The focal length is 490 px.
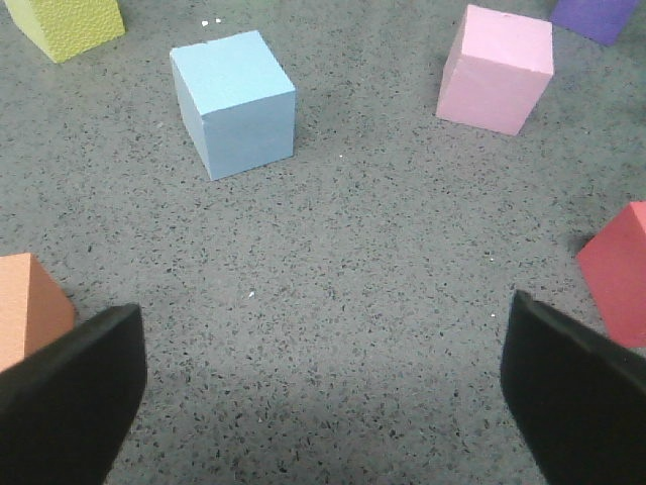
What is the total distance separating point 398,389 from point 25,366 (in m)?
0.220

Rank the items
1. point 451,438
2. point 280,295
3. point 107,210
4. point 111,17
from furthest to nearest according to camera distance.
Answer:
point 111,17 → point 107,210 → point 280,295 → point 451,438

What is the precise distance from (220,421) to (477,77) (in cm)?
27.0

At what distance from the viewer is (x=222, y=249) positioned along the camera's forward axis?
11.80 inches

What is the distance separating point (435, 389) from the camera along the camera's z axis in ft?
0.867

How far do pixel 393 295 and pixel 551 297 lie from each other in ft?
0.319

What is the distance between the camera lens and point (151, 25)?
16.15 inches

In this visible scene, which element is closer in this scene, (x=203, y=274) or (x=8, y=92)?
(x=203, y=274)

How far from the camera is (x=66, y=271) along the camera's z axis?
0.928ft

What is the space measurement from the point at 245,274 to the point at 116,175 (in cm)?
11.2

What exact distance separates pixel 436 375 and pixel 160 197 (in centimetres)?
19.8

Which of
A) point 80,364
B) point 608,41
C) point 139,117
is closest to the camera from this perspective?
point 80,364

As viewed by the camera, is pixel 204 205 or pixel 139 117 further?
pixel 139 117

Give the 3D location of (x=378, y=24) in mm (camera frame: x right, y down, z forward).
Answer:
(48, -172, 439)

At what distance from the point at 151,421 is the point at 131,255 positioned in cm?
9.6

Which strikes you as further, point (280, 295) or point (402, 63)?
point (402, 63)

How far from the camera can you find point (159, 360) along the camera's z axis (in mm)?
260

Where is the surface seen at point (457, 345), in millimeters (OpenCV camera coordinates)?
(75, 70, 279)

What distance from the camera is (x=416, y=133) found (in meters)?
0.369

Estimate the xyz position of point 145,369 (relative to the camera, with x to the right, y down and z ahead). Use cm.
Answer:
(-3.5, 2.9, 9.8)

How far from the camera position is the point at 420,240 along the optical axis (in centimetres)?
31.6

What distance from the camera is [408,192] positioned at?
337 mm

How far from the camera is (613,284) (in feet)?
0.938
